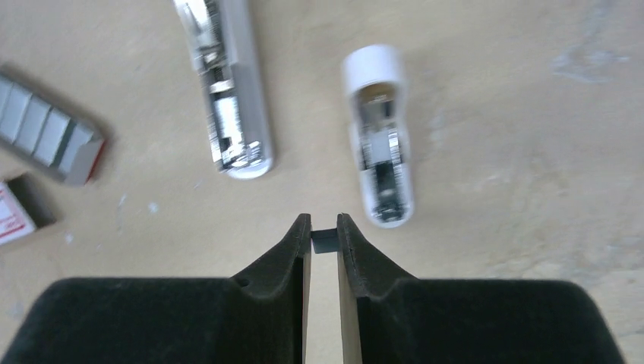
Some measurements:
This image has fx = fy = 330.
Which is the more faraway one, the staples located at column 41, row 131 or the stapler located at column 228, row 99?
staples

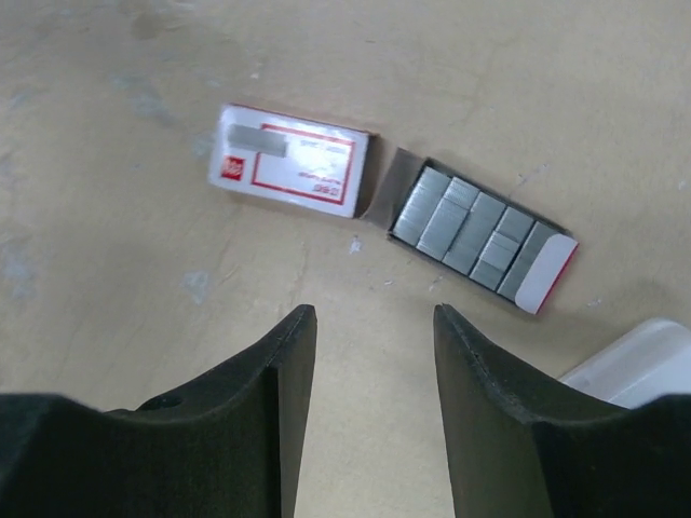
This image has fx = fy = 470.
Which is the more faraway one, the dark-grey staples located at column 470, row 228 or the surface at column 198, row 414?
dark-grey staples located at column 470, row 228

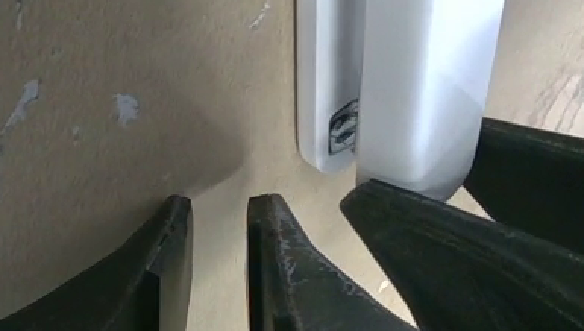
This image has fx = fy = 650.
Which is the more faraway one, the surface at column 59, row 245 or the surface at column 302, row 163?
surface at column 302, row 163

